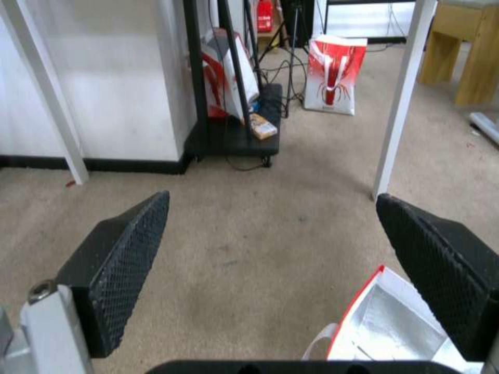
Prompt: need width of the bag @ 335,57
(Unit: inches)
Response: Approximately 10.2 in

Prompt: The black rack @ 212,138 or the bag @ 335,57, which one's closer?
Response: The black rack

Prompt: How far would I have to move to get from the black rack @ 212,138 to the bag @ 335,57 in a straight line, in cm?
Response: Approximately 75.0 cm

